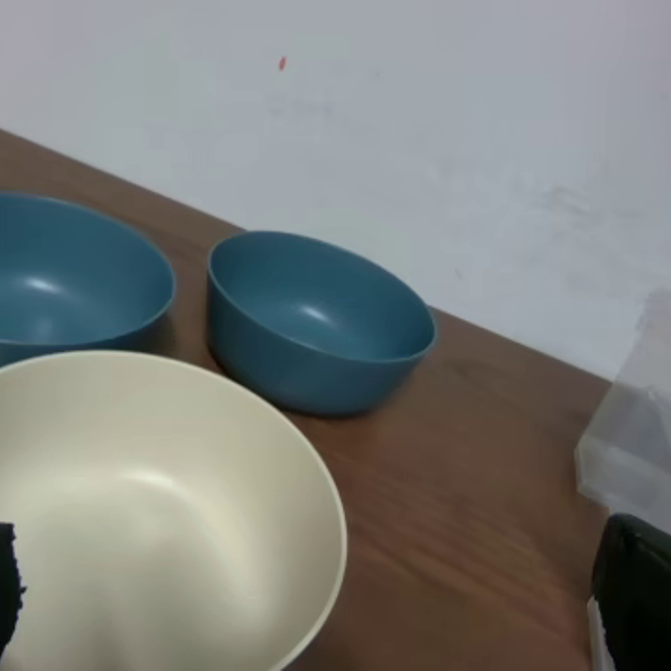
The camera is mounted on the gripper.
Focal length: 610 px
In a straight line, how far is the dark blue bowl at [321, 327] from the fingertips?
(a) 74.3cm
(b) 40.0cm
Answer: (b)
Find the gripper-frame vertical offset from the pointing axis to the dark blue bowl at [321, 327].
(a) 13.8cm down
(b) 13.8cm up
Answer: (a)
